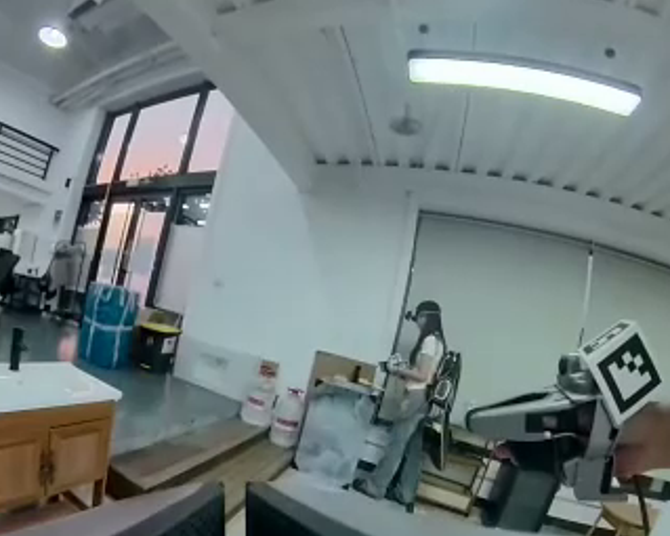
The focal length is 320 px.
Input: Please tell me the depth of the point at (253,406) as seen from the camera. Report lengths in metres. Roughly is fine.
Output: About 2.58 metres.
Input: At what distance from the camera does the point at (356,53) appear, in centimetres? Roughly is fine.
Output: About 195 centimetres.
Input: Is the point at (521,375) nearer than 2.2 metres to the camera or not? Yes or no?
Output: No.
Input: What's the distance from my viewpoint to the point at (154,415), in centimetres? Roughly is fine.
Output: About 183 centimetres.
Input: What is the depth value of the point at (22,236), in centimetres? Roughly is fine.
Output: About 428 centimetres.
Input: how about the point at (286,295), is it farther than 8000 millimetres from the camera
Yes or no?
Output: No.
